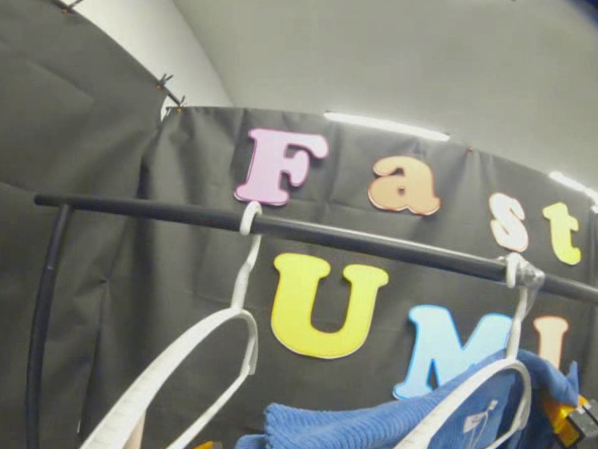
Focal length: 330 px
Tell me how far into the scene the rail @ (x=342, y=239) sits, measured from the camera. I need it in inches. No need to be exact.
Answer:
About 10 in
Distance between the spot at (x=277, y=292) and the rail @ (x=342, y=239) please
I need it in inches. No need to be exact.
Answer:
About 29 in
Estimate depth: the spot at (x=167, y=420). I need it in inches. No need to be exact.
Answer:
About 29 in
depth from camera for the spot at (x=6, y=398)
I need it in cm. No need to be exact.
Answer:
About 47 cm
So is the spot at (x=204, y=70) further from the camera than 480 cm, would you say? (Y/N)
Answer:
N
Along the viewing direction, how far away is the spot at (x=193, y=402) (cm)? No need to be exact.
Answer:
About 76 cm
